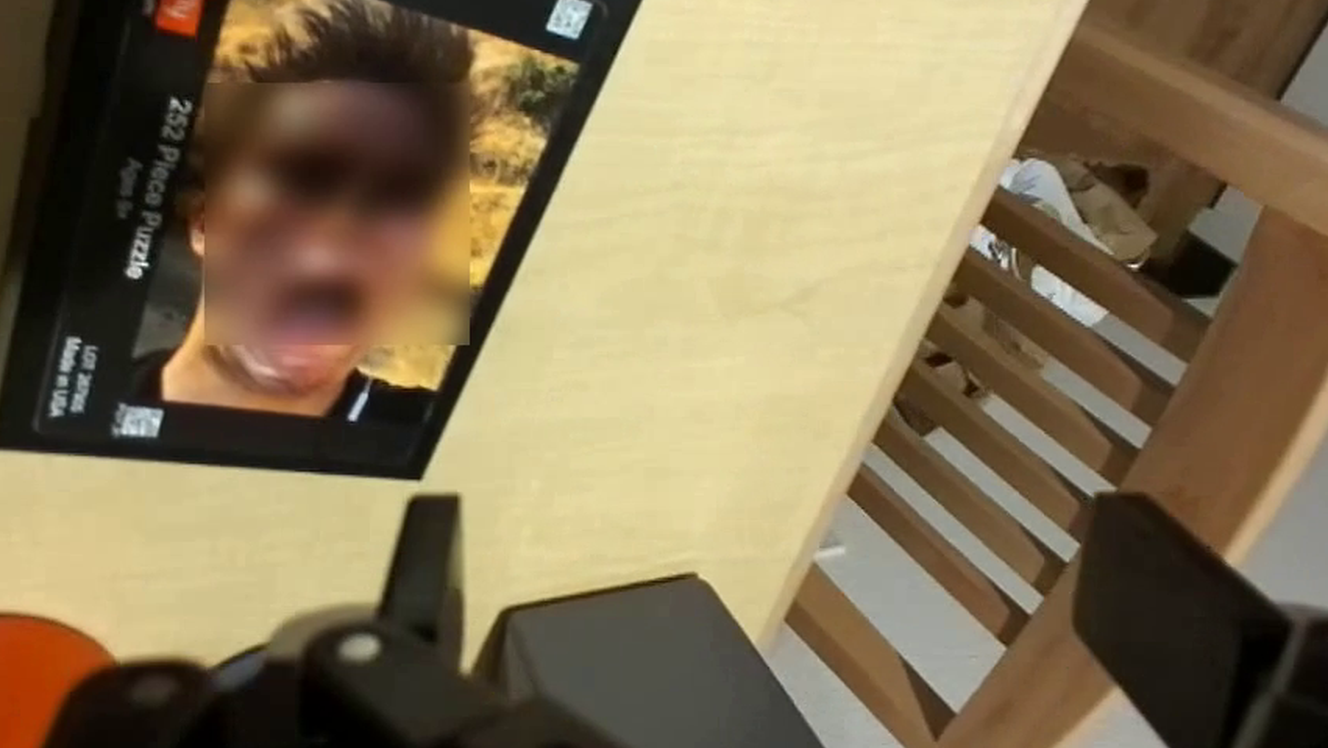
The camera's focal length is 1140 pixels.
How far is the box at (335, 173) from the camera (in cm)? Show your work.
True size ≈ 14.6 cm
Endpoints: (41, 106), (539, 220)
Size in the image = √((539 − 41)² + (220 − 106)²) = 511 px
Depth = focal length × true size / size in the image = 1140 × 14.6 / 511 = 32.6 cm
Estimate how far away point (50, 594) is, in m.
0.456
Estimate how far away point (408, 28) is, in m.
0.312
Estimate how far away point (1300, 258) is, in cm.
51.6
